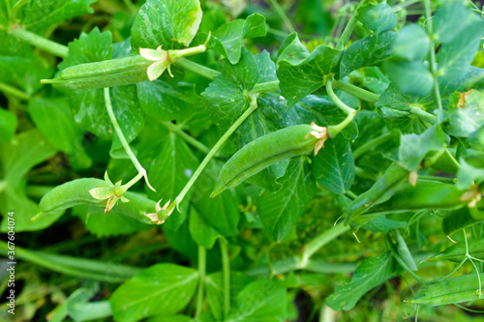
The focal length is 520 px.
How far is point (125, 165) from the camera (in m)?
0.342
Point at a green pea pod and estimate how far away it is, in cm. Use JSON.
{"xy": [85, 197], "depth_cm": 23.8}
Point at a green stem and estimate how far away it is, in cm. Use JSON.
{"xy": [214, 151], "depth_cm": 24.1}
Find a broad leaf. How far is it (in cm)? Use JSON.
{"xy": [287, 199], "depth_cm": 28.0}
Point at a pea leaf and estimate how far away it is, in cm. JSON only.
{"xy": [172, 174], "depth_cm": 30.0}
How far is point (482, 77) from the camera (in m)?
0.231
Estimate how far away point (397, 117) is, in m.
0.238
